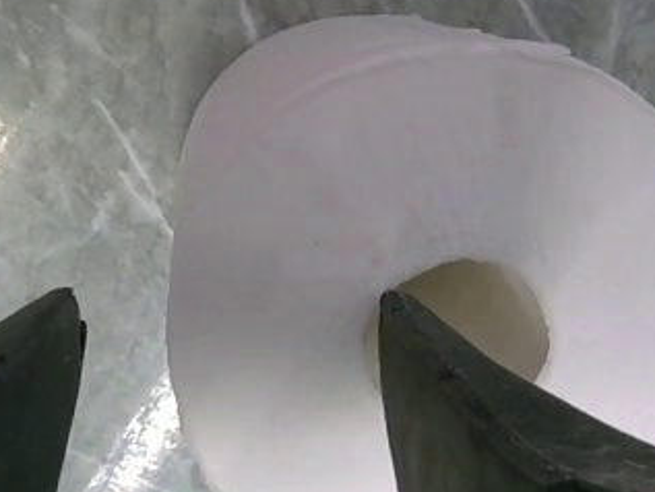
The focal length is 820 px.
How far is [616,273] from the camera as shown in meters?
0.15

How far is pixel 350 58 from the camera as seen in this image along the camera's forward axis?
0.14 m

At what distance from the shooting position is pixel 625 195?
149 millimetres

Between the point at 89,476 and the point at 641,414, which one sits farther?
the point at 89,476

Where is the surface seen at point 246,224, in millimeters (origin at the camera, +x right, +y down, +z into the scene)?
(-14, -4, 139)

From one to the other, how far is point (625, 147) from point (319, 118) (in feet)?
0.18

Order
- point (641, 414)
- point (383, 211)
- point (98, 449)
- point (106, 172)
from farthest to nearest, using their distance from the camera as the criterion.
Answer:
point (98, 449) > point (106, 172) > point (641, 414) > point (383, 211)

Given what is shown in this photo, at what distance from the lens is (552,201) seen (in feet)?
0.48

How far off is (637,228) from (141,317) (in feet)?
0.50

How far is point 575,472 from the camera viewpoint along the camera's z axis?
0.07 meters

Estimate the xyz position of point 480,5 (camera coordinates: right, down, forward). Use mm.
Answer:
(43, -69, 235)

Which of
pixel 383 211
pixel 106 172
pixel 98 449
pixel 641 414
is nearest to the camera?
pixel 383 211

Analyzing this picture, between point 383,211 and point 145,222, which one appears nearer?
point 383,211

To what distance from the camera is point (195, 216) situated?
0.452 feet

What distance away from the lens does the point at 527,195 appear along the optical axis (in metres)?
0.14

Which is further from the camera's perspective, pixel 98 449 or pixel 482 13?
pixel 98 449

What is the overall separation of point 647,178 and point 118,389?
174 mm

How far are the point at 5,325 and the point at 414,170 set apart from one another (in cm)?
7.1

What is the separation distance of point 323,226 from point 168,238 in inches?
4.43

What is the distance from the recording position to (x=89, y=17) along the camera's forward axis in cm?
21.9

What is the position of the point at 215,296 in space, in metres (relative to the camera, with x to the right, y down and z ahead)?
(-0.020, 0.009, 0.142)

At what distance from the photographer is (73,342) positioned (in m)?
0.14
